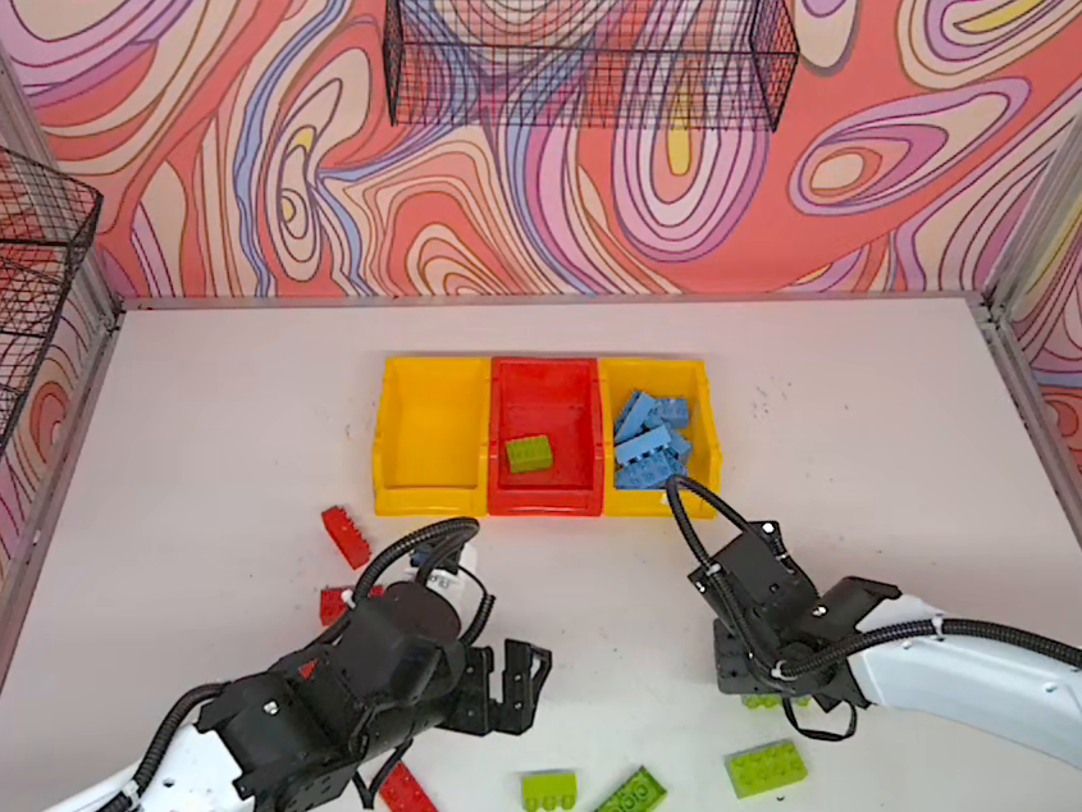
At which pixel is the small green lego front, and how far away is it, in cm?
(538, 793), 81.9 cm
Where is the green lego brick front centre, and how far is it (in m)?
(635, 802), 0.818 m
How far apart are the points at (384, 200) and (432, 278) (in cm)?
13.7
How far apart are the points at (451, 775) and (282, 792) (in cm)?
32.8
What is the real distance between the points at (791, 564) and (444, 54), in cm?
65.0
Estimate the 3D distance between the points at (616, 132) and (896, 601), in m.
0.67
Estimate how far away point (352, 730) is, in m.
0.58
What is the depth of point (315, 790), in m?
0.56
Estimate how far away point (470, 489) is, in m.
1.00
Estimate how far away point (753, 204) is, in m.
1.19
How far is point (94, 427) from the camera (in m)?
1.12
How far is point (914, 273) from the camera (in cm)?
127.7
